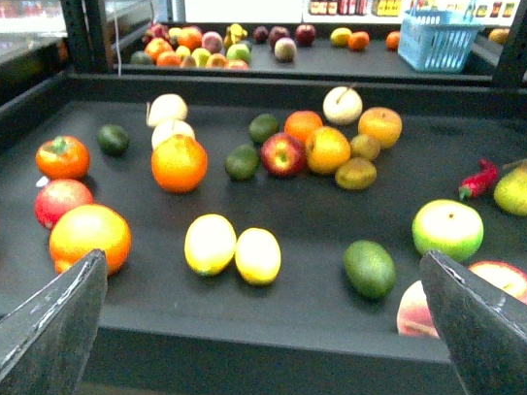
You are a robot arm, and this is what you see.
| in-plane offset from the gripper's centerline to the dark green fruit @ (370, 268) (centimetres; use signs: + is left and up) | -15.9, -25.4 |
| the dark green fruit @ (370, 268) depth along approach from fingertips (centimetres) | 26.8 |
| TCP lateral offset to the large orange fruit @ (89, 235) (centimetres; use signs: + is left) | 17.5 |
| fingertip-to-lemon distance (centimetres) | 38.6 |
